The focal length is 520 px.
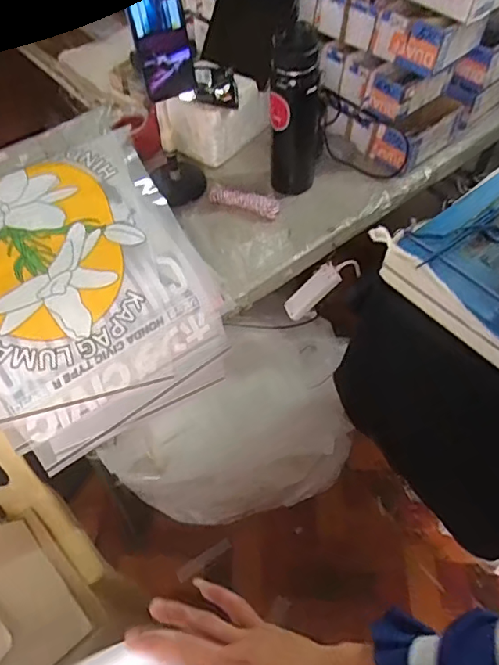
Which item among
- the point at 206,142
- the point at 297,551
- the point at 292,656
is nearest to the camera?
the point at 292,656

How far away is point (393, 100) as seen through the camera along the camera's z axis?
0.915 meters

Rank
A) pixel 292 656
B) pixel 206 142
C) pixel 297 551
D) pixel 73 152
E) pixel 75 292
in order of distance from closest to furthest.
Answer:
pixel 292 656
pixel 75 292
pixel 73 152
pixel 206 142
pixel 297 551

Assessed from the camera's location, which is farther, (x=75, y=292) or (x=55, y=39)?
(x=55, y=39)

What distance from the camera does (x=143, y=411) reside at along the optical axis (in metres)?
0.789

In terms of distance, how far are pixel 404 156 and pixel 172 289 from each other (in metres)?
0.512

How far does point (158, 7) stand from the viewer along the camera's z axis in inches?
26.93

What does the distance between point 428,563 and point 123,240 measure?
110.8 cm

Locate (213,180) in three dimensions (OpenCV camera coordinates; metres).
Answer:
(-0.069, -0.289, 0.997)

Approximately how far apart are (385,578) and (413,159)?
100.3 cm

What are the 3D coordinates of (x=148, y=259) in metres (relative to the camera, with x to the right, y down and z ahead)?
(-0.143, -0.104, 0.747)

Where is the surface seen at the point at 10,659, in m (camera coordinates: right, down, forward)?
(-0.356, 0.486, 0.782)

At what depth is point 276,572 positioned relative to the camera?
4.391ft

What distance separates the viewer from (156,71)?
0.733m

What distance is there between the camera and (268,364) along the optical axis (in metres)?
1.121

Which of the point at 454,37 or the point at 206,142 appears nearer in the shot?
the point at 454,37

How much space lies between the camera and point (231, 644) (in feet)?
1.378

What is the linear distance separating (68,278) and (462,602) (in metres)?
1.181

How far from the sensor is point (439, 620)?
1.262 meters

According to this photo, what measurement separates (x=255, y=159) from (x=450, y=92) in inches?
15.64

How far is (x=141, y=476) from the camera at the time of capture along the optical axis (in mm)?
1028

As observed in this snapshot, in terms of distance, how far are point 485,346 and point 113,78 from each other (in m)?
0.933
